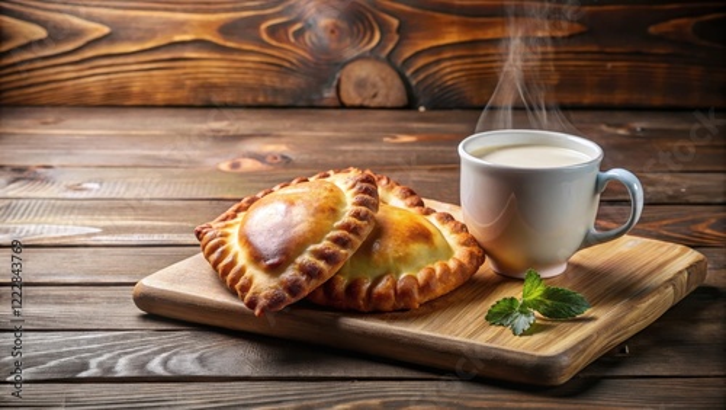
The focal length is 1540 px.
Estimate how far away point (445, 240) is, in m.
0.922
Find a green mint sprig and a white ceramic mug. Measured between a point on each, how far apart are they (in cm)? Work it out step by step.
Green mint sprig: at (536, 303), depth ≈ 87.2 cm
White ceramic mug: at (536, 198), depth ≈ 90.5 cm
Gap across the image ≈ 6.0 cm
Depth gap = 90.5 − 87.2 = 3.3 cm
Distance = √(gap across the image² + depth gap²) = √(6.0² + 3.3²) = 6.8 cm
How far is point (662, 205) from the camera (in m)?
1.154
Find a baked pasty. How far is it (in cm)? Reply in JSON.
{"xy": [291, 236], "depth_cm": 88.0}
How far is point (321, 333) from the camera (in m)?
0.864
